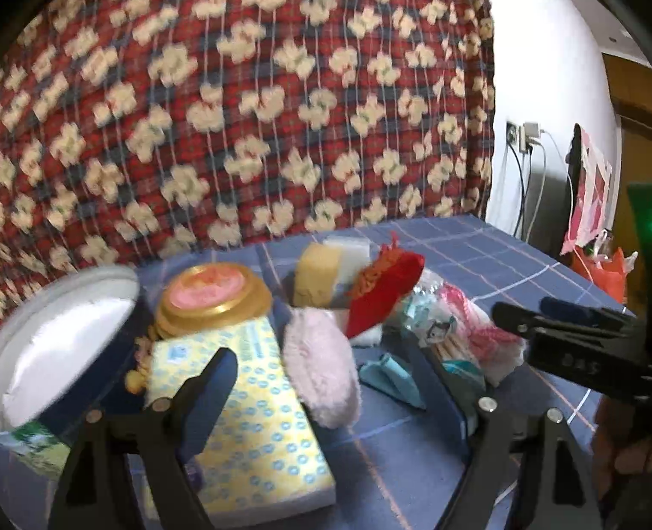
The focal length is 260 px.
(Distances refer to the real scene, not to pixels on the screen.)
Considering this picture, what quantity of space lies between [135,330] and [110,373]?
0.156ft

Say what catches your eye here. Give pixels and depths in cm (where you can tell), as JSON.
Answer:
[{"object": "red pouch", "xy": [386, 280], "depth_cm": 18.5}, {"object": "yellow sponge", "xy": [316, 267], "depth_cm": 25.6}, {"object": "round open tin", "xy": [61, 331]}, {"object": "gold lid", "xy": [212, 295], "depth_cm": 21.7}, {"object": "yellow tissue pack", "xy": [250, 422], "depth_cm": 10.6}, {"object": "blue checked tablecloth", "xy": [480, 255], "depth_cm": 41.1}]

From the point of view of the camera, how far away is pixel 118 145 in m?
0.276

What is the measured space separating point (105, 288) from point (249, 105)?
34.7 centimetres

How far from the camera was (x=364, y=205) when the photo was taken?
0.524 meters

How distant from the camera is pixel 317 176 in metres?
0.461

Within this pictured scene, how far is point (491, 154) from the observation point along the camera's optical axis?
1.800 ft

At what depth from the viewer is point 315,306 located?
27.1 cm

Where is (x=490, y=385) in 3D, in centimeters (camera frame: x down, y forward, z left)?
(10.0, 17.4, -14.1)

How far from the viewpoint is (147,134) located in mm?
294

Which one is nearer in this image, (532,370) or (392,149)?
(532,370)

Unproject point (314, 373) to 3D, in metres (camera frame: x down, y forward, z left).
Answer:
(0.057, 0.130, 0.006)

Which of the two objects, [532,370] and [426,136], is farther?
[426,136]

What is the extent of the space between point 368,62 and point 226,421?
0.559 meters

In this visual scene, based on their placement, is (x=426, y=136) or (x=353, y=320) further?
(x=426, y=136)

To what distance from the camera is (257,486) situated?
0.077 meters

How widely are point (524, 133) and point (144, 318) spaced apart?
1.046m

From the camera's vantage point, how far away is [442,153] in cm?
53.1
